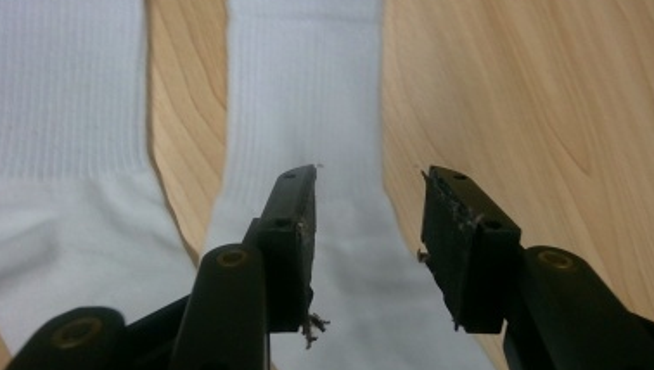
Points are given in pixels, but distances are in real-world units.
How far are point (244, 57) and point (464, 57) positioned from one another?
10.6 centimetres

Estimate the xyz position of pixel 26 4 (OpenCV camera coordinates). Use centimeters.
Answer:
(-12.7, -7.7, 16.0)

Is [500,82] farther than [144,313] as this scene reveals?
Yes

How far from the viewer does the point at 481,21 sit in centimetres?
18.5

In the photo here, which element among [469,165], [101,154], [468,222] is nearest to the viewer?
[468,222]

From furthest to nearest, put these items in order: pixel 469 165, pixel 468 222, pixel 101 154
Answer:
1. pixel 469 165
2. pixel 101 154
3. pixel 468 222

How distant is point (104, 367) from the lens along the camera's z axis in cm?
5.0

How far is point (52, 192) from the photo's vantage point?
0.158 meters

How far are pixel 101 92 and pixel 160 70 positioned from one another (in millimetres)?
26

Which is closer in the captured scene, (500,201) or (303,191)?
(303,191)

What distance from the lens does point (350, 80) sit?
17.6cm

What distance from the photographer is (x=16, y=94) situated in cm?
15.9

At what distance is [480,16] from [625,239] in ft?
0.450

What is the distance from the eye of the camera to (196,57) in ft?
0.555

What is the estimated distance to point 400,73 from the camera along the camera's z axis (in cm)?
18.0

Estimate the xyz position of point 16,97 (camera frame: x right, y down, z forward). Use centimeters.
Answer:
(-13.0, -3.7, 15.8)

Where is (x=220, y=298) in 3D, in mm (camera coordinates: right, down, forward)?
(-17, 18, 61)

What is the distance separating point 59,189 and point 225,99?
0.079 meters

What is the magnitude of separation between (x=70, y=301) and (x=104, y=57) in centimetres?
10.4

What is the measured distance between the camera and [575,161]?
18.9 centimetres

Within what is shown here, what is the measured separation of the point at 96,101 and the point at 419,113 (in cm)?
14.5

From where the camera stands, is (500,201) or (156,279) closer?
(156,279)

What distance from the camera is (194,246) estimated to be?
16.7 centimetres
